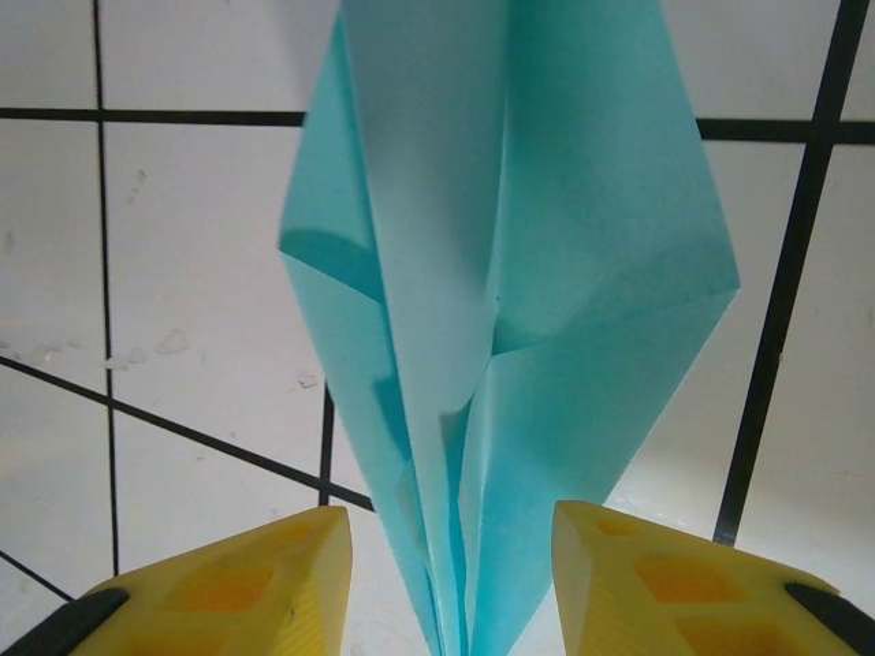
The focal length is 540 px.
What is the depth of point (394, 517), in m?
0.136
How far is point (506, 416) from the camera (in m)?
0.123
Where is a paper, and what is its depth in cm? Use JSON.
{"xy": [506, 246], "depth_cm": 11.8}
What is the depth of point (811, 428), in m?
0.098
